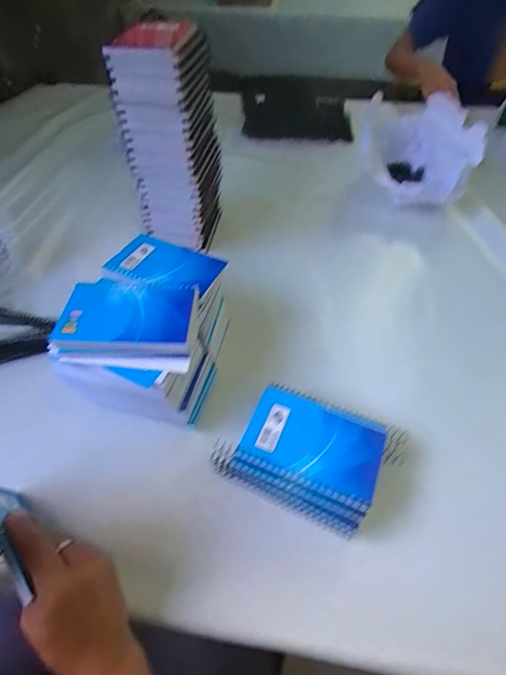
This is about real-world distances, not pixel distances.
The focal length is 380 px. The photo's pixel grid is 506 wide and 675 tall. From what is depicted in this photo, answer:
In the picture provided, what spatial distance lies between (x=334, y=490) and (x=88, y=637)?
219 mm

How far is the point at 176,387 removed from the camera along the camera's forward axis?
0.38m

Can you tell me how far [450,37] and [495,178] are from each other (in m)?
0.50

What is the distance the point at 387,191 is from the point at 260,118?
453 mm

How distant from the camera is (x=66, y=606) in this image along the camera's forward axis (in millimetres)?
272

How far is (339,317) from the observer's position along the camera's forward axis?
596 mm

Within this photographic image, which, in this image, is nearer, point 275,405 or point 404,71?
point 275,405

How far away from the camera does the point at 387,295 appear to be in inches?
24.92

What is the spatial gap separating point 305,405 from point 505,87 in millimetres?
1230

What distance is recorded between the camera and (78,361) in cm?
37.6

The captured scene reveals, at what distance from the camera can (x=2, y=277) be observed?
1.835 feet

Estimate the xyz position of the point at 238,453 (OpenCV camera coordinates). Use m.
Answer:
(-0.014, 0.112, 0.364)

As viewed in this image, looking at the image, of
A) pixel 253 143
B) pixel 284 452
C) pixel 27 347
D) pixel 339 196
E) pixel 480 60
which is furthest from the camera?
pixel 480 60

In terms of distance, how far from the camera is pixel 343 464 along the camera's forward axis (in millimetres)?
355

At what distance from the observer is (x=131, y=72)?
45.0cm

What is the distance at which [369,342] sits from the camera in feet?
1.88

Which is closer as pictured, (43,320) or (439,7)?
(43,320)

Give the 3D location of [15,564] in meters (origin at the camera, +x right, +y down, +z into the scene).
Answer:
(-0.174, 0.166, 0.277)

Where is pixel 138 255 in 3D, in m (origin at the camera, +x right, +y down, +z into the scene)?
(-0.142, -0.102, 0.470)

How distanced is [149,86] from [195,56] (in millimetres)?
75

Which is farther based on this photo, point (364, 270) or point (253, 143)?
point (253, 143)

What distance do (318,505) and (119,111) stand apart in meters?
0.51

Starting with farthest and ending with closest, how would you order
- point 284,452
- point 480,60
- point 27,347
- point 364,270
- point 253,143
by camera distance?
point 480,60 > point 253,143 > point 364,270 > point 27,347 > point 284,452
